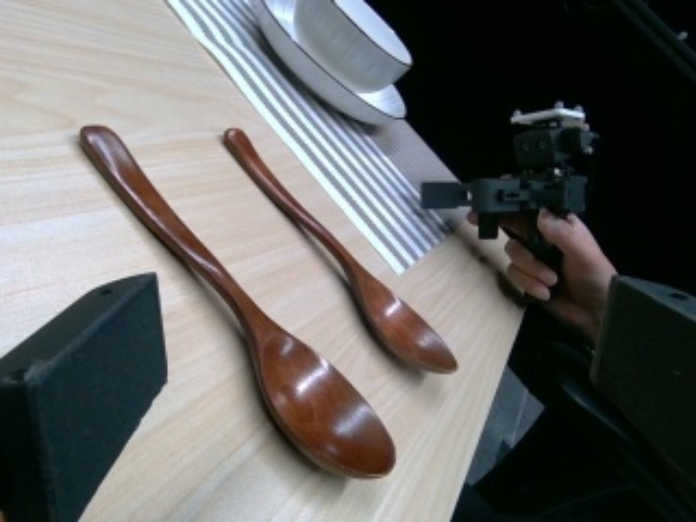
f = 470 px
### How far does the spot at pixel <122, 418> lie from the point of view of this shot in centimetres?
About 7.1 cm.

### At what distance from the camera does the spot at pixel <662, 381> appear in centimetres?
About 8.1 cm.

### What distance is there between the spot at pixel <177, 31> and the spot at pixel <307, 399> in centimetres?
About 27.8 cm.

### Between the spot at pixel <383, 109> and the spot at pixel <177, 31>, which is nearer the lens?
The spot at pixel <177, 31>.

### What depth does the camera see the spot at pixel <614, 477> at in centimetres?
About 46.0 cm.

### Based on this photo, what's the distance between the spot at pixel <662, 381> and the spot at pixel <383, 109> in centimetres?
About 42.9 cm.

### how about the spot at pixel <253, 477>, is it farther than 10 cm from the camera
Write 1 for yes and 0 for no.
1

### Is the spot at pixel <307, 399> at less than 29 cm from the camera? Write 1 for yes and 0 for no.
1

